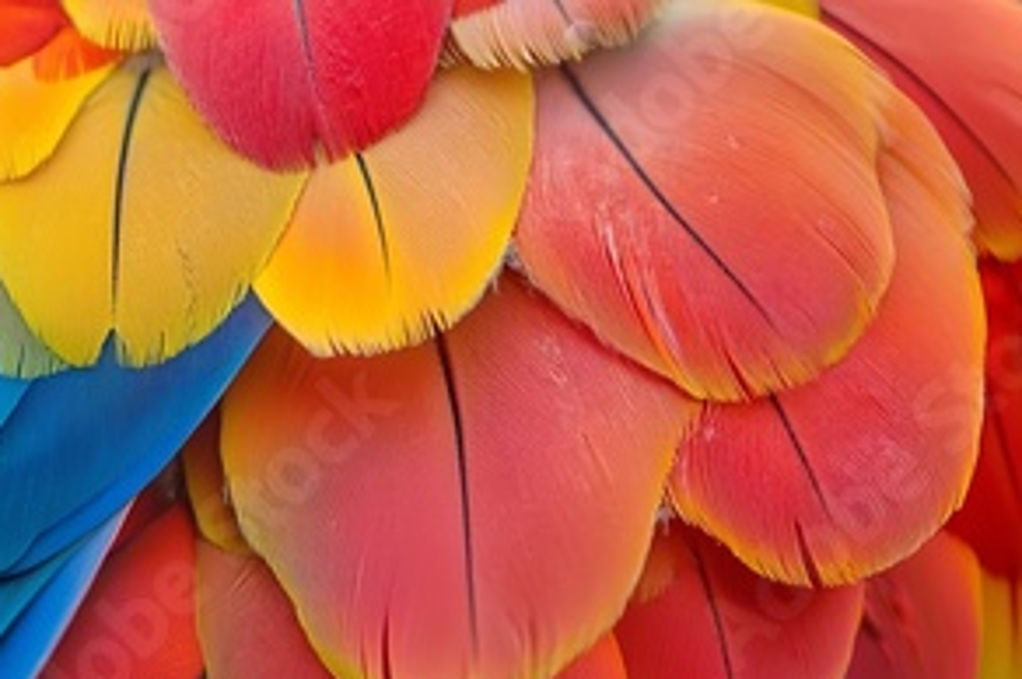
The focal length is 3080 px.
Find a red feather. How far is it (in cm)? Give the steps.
Location: (453, 498)
Edge pixels: (246, 537), (666, 463)
Apparent size = sqrt((666 - 246)^2 + (537 - 463)^2) = 426 px
Physical size: about 3.0 cm
Depth = focal length * physical size / apparent size = 3080 * 3.0 / 426 = 21.7 cm
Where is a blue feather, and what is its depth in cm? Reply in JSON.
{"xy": [92, 446], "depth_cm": 21.7}
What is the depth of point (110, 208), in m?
0.216
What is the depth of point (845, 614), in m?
0.223
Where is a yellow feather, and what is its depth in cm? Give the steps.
Location: (134, 225)
Edge pixels: (15, 302), (243, 159)
Apparent size = sqrt((243 - 15)^2 + (302 - 159)^2) = 269 px
Physical size: about 1.9 cm
Depth = focal length * physical size / apparent size = 3080 * 1.9 / 269 = 21.8 cm
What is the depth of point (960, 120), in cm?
22.8
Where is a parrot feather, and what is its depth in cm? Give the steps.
Location: (859, 411)
Edge pixels: (771, 575), (964, 204)
Apparent size = sqrt((964 - 771)^2 + (575 - 204)^2) = 418 px
Physical size: about 3.0 cm
Depth = focal length * physical size / apparent size = 3080 * 3.0 / 418 = 22.1 cm
